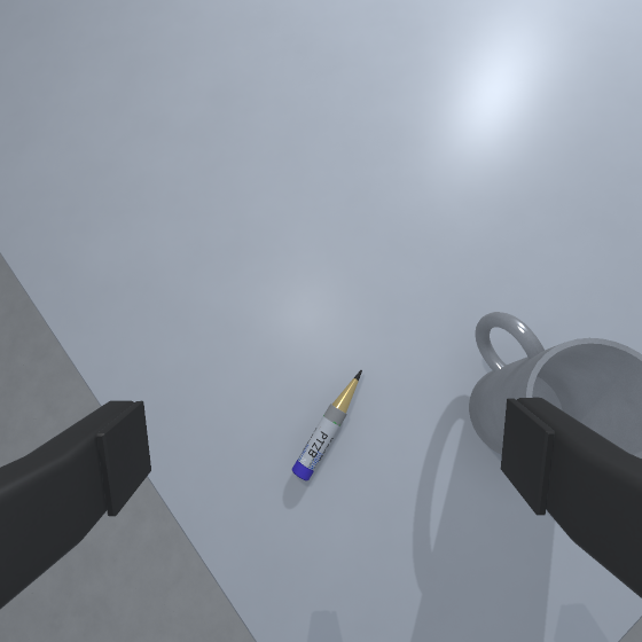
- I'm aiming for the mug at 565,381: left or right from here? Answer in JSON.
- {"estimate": "right"}
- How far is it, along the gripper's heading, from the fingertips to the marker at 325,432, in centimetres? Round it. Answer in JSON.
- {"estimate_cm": 17}
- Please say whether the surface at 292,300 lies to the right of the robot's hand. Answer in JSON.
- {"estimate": false}
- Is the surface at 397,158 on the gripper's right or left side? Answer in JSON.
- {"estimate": "right"}
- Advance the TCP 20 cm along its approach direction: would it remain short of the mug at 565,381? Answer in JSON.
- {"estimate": false}
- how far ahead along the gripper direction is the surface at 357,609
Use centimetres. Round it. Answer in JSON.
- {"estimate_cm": 12}
